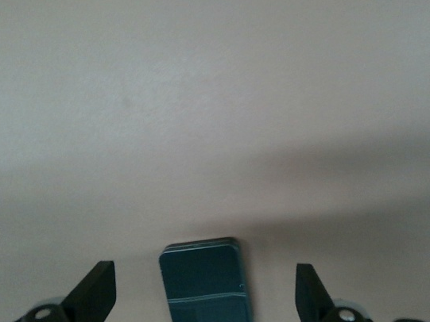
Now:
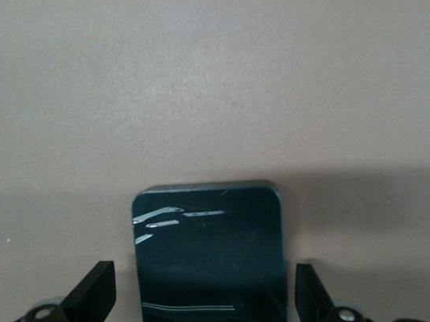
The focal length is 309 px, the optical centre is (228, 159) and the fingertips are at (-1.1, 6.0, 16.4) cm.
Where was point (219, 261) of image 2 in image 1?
[209, 283]
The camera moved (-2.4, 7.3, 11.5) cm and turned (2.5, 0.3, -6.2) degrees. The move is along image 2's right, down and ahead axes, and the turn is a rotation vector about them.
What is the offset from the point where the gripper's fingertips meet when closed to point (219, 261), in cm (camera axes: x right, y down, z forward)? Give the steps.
In image 1: (209, 283)
Lens distortion: small, but the point shifts too little to triangulate reliably
Estimated depth ≈ 14.6 cm
Right of the camera = (x - centre x) × depth / focal length = (219 - 228) × 14.6 / 309 = -0.4 cm
Down from the camera = (y - centre y) × depth / focal length = (261 - 159) × 14.6 / 309 = 4.8 cm
Offset = (right, down, depth) - fingertips = (-0.4, 4.8, 14.6) - (-1.1, 6.0, 16.4) = (0.7, -1.2, -1.8) cm
Between the fingers? maybe
